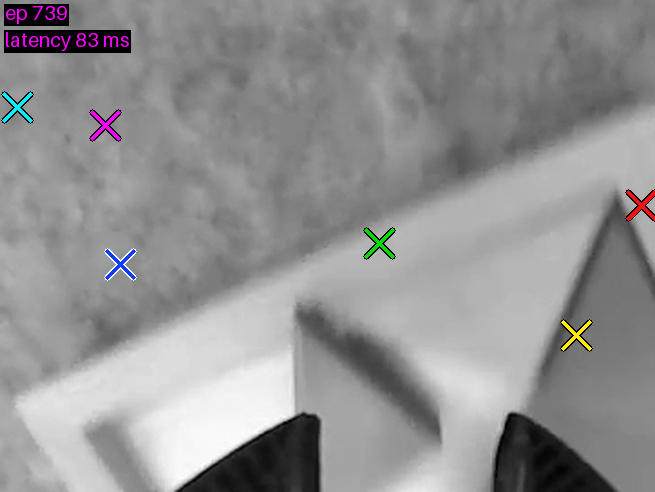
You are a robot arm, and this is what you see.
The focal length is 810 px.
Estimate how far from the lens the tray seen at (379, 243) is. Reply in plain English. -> Roughly 13.1 centimetres.
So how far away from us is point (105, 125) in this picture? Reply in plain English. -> Approximately 13.9 centimetres.
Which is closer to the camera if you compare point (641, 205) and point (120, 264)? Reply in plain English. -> Looks like point (641, 205).
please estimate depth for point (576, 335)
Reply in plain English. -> I'd estimate 12.6 centimetres.
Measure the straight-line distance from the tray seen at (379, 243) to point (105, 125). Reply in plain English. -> I get 5.0 centimetres.
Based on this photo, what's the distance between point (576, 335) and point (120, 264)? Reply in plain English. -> The distance is about 7.9 centimetres.
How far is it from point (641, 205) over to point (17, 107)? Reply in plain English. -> Best guess: 10.2 centimetres.
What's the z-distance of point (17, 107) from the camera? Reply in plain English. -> 14.1 centimetres from the camera.
